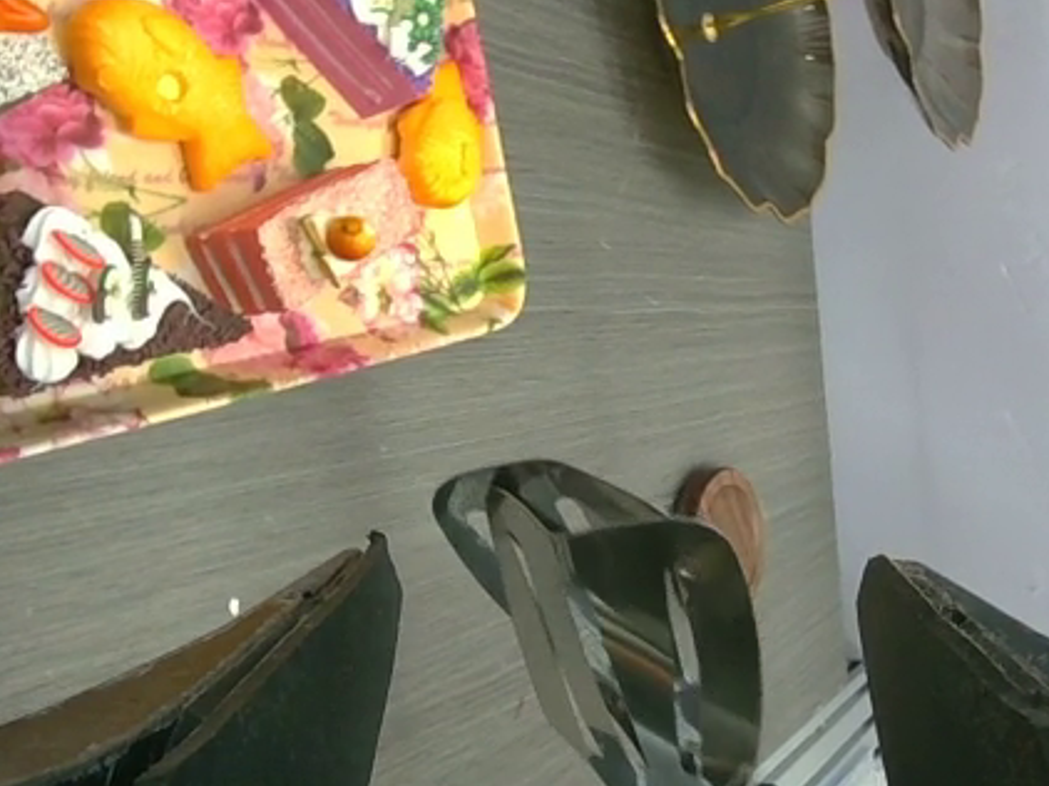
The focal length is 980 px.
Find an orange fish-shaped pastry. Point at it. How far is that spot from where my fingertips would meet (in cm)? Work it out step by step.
Where the fingertips would meet: pixel (634, 582), depth ≈ 14.9 cm
Orange fish-shaped pastry: pixel (137, 58), depth ≈ 26.3 cm
Ahead = object depth − fingertip depth = 26.3 − 14.9 = 11.4 cm
Right of the fingertips ≈ -13.8 cm
Down from the fingertips ≈ -12.8 cm
Straight-line distance = √(ahead² + right² + down²) = √(11.4² + (-13.8)² + (-12.8)²) = 22.0 cm
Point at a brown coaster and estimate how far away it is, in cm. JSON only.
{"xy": [717, 496], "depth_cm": 55.2}
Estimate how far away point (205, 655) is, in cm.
9.9
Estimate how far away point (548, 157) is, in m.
0.45
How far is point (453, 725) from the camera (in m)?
0.39
